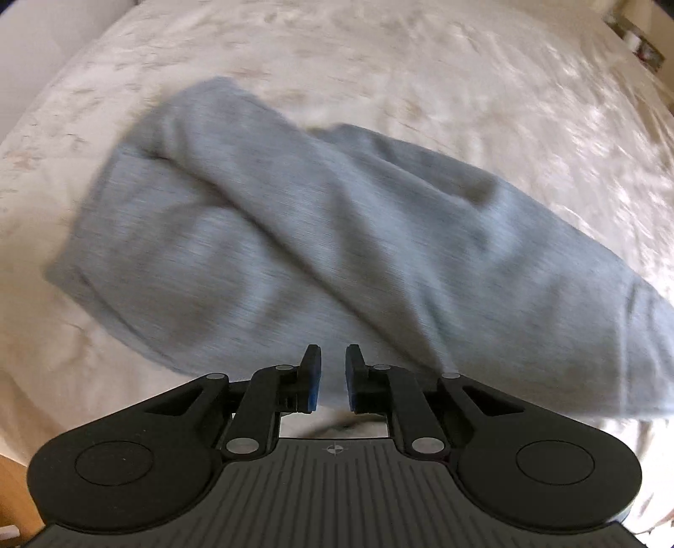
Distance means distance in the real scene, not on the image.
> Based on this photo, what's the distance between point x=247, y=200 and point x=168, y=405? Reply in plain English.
As the crow flies, point x=247, y=200 to point x=168, y=405 is 20.1 cm.
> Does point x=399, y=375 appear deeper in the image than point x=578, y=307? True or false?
False.
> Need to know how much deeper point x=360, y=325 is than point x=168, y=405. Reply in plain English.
The camera's distance to point x=360, y=325 is greater than its distance to point x=168, y=405 by 15.3 cm.
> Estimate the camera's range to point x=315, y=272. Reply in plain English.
From the viewpoint of this photo, point x=315, y=272 is 23.7 cm away.
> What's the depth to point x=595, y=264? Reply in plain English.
Seen from the camera, point x=595, y=264 lies at a depth of 25.8 cm.
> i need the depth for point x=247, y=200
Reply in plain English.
Point x=247, y=200 lies at roughly 24.6 cm from the camera.
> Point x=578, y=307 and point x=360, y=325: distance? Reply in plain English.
Measured in 3D, the distance from point x=578, y=307 to point x=360, y=325 is 22.0 cm.
